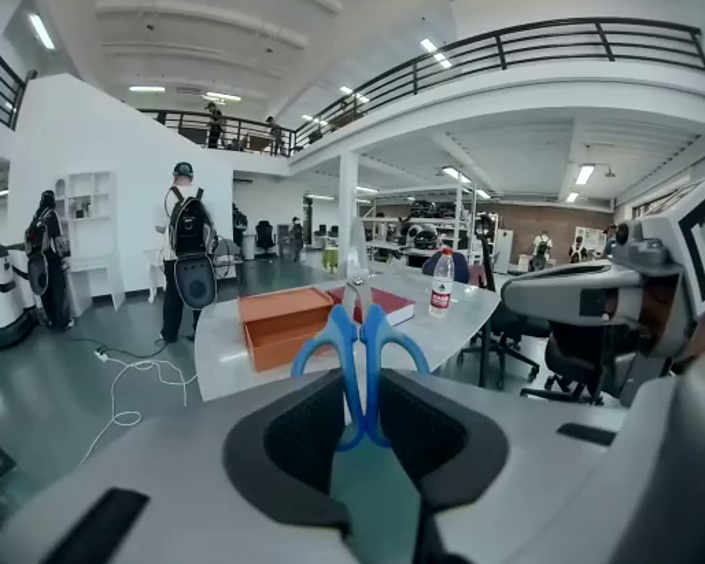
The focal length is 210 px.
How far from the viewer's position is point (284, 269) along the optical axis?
4162mm

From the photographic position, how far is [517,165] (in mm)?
3195

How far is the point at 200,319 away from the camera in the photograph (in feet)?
1.90

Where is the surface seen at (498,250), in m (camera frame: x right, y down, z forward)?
(4.649, -0.975, 5.705)

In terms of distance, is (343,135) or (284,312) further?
(343,135)

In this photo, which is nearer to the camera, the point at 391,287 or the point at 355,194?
the point at 391,287

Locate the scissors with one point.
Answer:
(360, 347)

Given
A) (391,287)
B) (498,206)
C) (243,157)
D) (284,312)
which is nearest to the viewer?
(284,312)

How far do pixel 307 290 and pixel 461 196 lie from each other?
2.31 meters

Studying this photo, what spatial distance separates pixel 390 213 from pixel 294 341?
4440mm

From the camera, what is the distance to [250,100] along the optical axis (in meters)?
4.19

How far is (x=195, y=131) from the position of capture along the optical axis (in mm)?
3028

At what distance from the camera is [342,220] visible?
3.62 metres

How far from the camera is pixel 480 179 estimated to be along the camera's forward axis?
4167 millimetres

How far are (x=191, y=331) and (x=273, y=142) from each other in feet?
14.88

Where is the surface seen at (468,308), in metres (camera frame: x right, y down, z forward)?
(0.437, 0.102, 0.719)

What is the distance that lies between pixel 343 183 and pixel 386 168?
147.0 centimetres

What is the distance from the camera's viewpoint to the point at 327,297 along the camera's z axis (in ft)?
1.99
